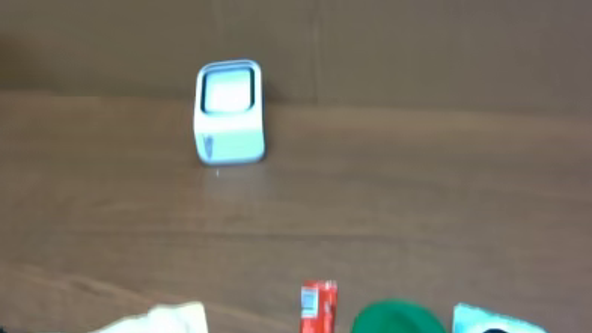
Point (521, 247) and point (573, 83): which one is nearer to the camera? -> Point (521, 247)
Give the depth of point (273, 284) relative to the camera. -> 48.8 centimetres
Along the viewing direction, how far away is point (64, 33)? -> 79.8 centimetres
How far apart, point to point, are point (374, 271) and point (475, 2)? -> 35.0 centimetres
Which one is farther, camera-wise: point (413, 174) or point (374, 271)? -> Point (413, 174)
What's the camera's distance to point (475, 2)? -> 61.1 centimetres
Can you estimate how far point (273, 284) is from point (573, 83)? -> 45.3 centimetres
